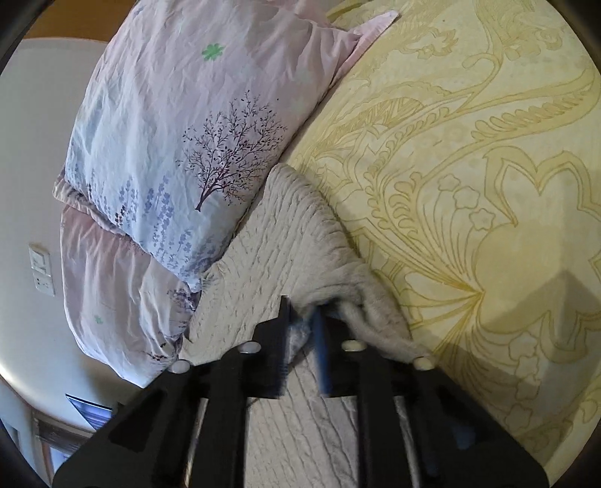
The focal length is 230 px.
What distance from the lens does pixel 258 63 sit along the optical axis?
168 millimetres

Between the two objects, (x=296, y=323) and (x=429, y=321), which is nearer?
(x=429, y=321)

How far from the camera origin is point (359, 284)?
0.334ft

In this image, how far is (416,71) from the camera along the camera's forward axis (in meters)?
0.12

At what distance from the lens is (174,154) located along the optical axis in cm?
20.8

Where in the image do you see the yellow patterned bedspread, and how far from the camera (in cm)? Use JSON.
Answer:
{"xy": [470, 188], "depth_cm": 8.0}

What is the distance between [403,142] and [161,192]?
0.25 m

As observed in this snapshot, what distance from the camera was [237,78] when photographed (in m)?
0.17

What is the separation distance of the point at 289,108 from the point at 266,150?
50mm

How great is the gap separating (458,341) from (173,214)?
11.44 inches

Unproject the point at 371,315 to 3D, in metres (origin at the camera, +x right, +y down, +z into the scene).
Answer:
(0.031, 0.030, 0.094)

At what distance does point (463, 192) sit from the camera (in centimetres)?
8.2

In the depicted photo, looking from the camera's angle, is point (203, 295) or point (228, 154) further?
point (203, 295)

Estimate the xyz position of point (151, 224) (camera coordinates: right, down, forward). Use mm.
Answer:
(-197, -27, 261)

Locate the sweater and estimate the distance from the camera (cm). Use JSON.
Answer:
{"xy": [286, 240], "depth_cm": 16.9}

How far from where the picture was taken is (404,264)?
0.337 feet

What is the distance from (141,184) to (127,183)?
3.5 cm

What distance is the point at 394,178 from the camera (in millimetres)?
119

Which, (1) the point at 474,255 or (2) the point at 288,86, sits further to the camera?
(2) the point at 288,86
